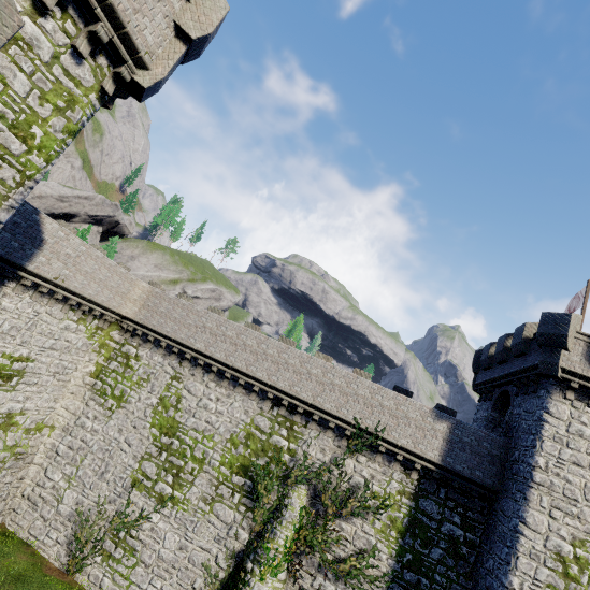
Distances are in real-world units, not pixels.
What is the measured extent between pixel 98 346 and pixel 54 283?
6415 mm

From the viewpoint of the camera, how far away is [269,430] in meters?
20.4

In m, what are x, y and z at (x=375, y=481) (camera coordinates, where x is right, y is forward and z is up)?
(4.41, 18.64, -10.15)

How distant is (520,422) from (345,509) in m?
10.2

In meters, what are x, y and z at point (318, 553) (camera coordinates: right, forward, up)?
(1.26, 17.94, -13.38)

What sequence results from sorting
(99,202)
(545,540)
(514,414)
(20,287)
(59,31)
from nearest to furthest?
(59,31), (545,540), (20,287), (514,414), (99,202)

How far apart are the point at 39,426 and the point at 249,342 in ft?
44.3

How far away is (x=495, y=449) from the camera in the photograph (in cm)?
1785

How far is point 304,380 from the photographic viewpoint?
20.6 meters

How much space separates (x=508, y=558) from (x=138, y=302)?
24.5m

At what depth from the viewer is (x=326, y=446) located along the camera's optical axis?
1964cm

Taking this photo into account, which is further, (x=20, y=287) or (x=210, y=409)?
(x=210, y=409)

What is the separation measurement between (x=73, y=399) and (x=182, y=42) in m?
21.8

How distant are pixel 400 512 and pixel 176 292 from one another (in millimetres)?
52696

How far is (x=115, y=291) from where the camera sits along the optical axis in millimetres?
22415

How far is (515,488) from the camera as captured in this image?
1583 cm

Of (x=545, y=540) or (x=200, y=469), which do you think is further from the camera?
(x=200, y=469)

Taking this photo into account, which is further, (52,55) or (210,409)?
(210,409)

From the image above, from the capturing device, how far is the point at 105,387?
22835mm

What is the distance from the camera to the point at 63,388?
22212mm

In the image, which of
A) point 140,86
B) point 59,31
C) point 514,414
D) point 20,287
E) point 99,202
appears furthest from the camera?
point 99,202

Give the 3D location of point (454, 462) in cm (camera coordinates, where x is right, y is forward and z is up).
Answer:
(844, 1796, -886)

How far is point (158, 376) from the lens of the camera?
22563 mm
